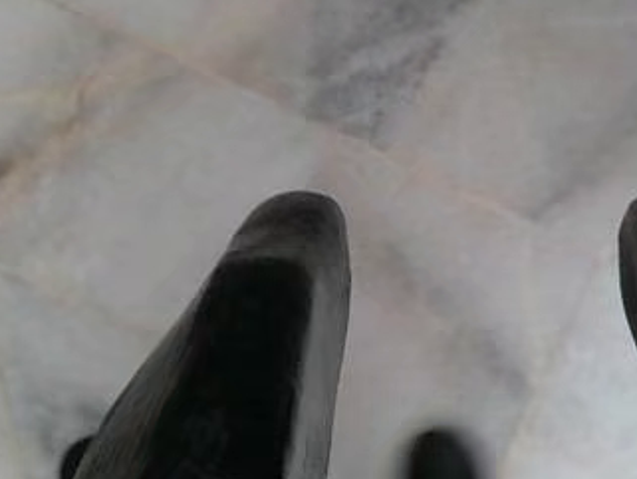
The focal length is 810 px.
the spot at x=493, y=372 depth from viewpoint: 65.7 cm.
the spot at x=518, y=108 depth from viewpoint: 67.8 cm.
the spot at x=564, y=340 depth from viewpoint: 65.1 cm.
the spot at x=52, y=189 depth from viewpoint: 73.8 cm.
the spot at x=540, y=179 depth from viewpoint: 66.8 cm.
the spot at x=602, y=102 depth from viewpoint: 66.8 cm.
